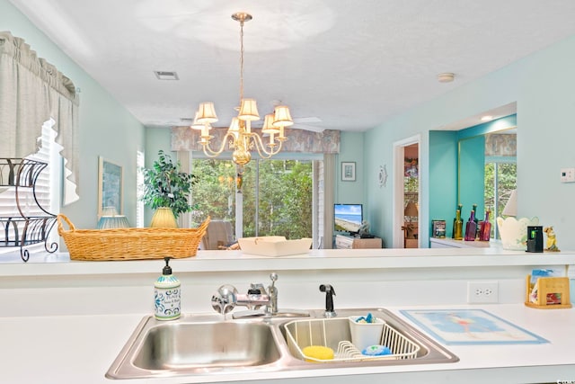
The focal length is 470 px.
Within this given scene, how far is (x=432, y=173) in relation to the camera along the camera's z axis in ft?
17.8

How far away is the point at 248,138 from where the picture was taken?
3.68 metres

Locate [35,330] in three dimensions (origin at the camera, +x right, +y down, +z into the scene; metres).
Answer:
(-0.80, 0.44, 1.49)

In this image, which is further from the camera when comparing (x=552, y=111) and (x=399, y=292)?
(x=552, y=111)

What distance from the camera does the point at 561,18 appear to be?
116 inches

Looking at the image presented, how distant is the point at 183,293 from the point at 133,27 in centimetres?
214

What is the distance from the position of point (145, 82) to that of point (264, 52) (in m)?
1.53

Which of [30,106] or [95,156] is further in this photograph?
[95,156]

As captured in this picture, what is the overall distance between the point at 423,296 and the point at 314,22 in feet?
6.38

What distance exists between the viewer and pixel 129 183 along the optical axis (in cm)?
622

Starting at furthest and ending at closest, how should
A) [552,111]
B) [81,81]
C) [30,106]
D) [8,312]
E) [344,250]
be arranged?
[81,81]
[552,111]
[30,106]
[344,250]
[8,312]

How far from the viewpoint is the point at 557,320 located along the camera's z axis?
5.35 feet

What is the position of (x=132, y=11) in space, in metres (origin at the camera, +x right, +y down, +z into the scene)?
(-0.95, -1.10, 2.87)

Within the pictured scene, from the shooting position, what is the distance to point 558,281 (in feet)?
5.97

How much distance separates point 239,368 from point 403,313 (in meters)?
0.77

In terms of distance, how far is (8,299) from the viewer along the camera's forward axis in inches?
64.4

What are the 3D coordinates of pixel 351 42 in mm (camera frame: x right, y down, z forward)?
(470, -1092, 3430)

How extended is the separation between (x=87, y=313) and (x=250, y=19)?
2.07m

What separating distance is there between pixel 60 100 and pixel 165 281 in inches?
90.8

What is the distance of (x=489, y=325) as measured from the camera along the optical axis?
156 centimetres

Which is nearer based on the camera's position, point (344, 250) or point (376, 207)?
point (344, 250)

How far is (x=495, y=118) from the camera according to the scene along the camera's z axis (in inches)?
184

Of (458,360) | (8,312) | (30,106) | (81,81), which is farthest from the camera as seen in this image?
(81,81)
